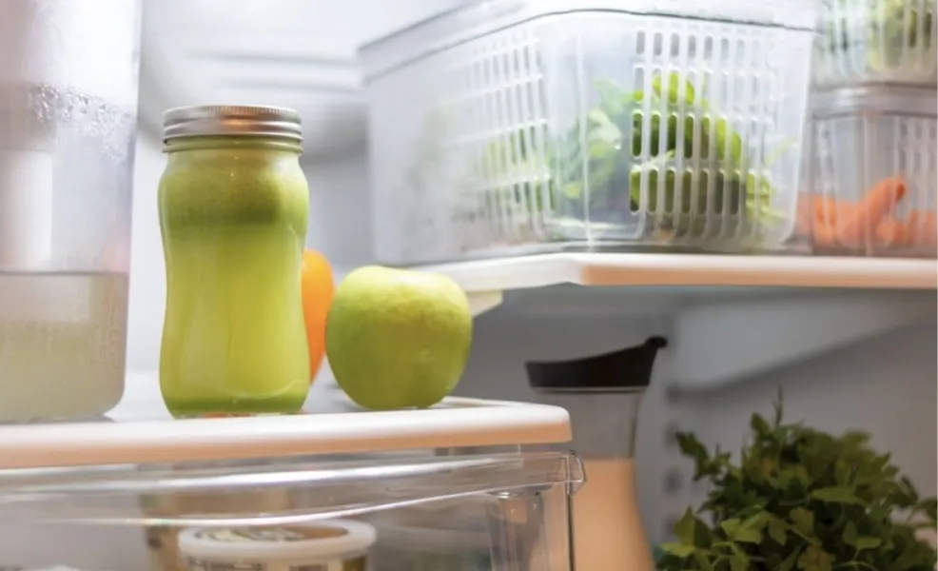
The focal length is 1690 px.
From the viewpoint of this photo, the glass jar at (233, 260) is 0.864 m away.
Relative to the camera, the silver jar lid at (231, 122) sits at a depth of 0.856 m.
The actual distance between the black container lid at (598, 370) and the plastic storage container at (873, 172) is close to 0.216 m.
